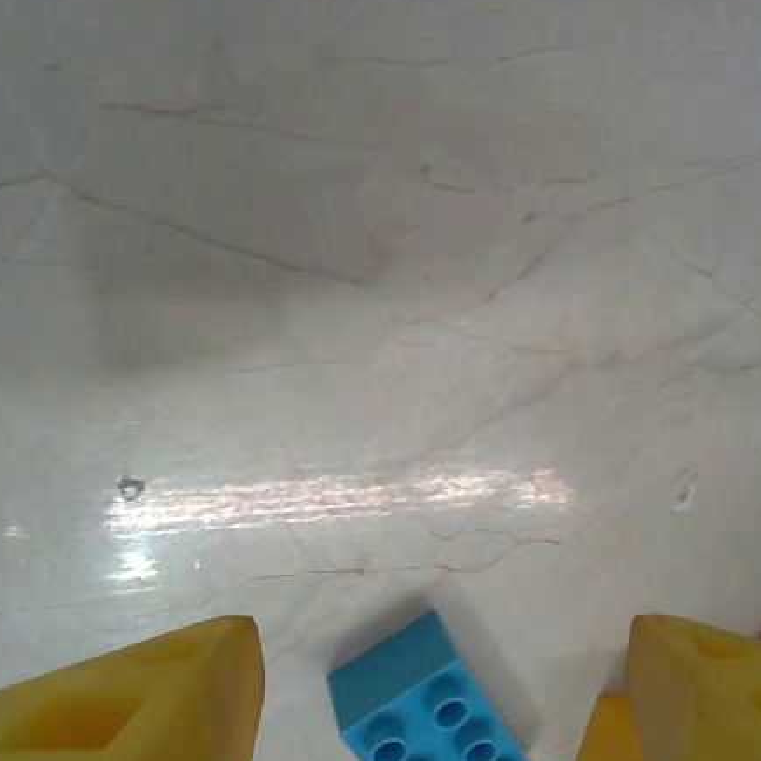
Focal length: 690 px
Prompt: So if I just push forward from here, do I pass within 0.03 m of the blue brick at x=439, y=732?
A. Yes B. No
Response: B. No

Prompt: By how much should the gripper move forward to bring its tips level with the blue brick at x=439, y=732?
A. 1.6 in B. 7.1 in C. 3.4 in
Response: A. 1.6 in

